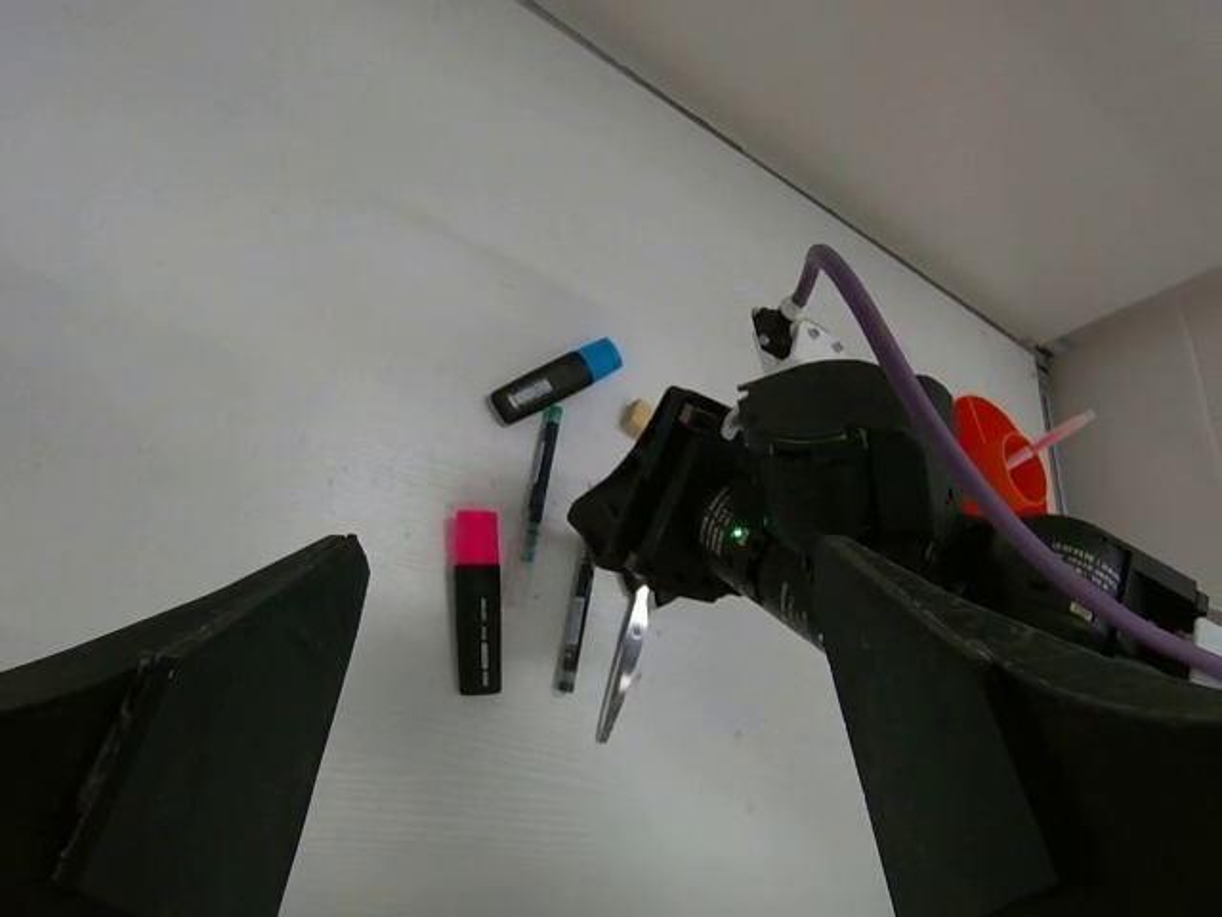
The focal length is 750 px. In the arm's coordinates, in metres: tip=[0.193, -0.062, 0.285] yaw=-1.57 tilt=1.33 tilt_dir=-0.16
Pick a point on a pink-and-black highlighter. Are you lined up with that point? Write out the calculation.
Pink-and-black highlighter: at (478, 545)
Spot straight below the gripper: (306, 687)
Error right in the image ~ 0.080 m
Error up in the image ~ 0.082 m
Image right, in the arm's axes = (cos(yaw), sin(yaw)) = (cos(-1.57), sin(-1.57)) = (0.001, -1.000)
Image up, in the arm's axes = (-sin(yaw), cos(yaw)) = (1.000, 0.001)
Move = error right * image right + error up * image up = 0.080 * (0.001, -1.000) + 0.082 * (1.000, 0.001) = (0.082, -0.080) m
New position = tip + move = (0.193, -0.062) + (0.082, -0.080) = (0.275, -0.142) m
Distance to move = sqrt(0.082**2 + (-0.080)**2) = 0.115 m
Lined up (within 0.02 m)? 0.115 >= 0.02, so no
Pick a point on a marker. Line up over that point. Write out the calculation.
Marker: at (548, 430)
Spot straight below the gripper: (306, 687)
Error right in the image ~ 0.127 m
Error up in the image ~ 0.170 m
Image right, in the arm's axes = (cos(yaw), sin(yaw)) = (cos(-1.57), sin(-1.57)) = (0.001, -1.000)
Image up, in the arm's axes = (-sin(yaw), cos(yaw)) = (1.000, 0.001)
Move = error right * image right + error up * image up = 0.127 * (0.001, -1.000) + 0.170 * (1.000, 0.001) = (0.170, -0.127) m
New position = tip + move = (0.193, -0.062) + (0.170, -0.127) = (0.363, -0.189) m
Distance to move = sqrt(0.170**2 + (-0.127)**2) = 0.212 m
Lined up before moving (within 0.02 m)? 0.212 >= 0.02, so no
